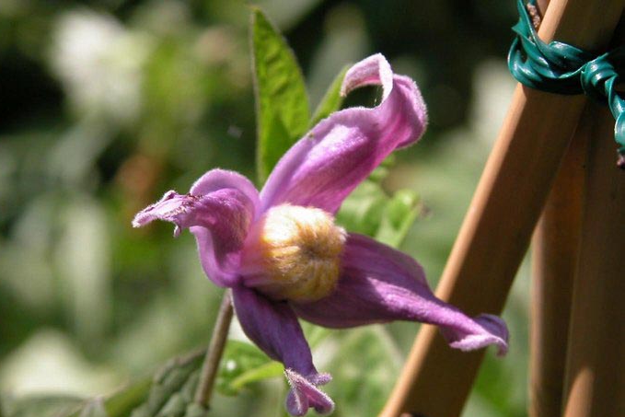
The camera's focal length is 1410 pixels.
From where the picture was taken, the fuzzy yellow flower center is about 19.5cm away.
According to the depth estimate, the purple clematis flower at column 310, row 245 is 19.7cm from the camera.
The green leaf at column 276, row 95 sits 21.5cm from the camera.
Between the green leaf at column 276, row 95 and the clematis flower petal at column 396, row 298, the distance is 3.9cm.
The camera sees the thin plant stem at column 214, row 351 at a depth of 20.8cm.
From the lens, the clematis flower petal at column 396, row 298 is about 19.7cm away.
